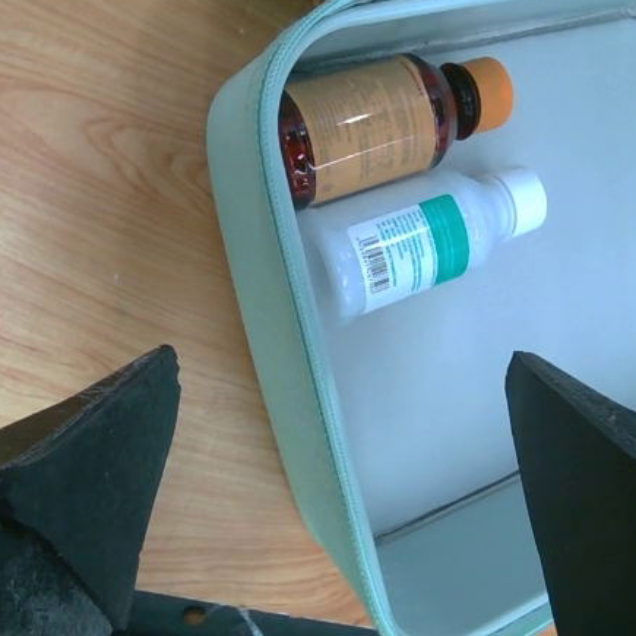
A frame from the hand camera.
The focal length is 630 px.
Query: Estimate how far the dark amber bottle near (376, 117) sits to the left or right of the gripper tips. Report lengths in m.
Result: right: 0.011
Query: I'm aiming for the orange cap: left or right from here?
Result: right
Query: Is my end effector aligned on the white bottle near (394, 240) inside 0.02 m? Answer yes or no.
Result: No.
